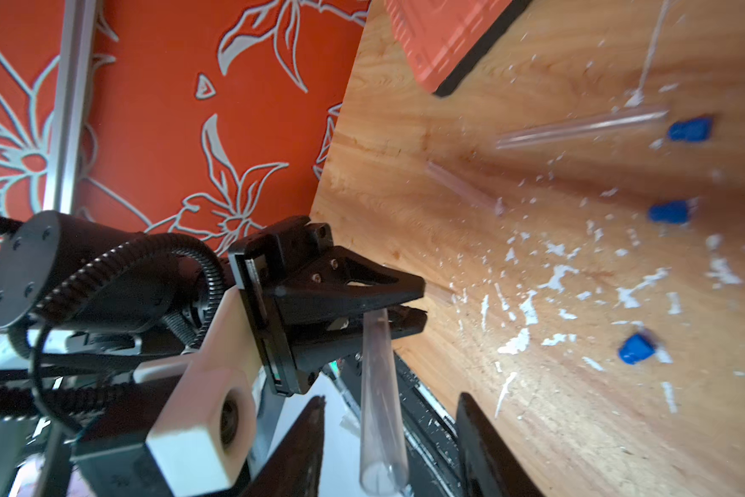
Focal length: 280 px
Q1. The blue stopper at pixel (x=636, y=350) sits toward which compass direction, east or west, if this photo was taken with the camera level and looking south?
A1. west

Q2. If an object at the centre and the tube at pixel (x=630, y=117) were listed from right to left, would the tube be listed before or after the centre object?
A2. before

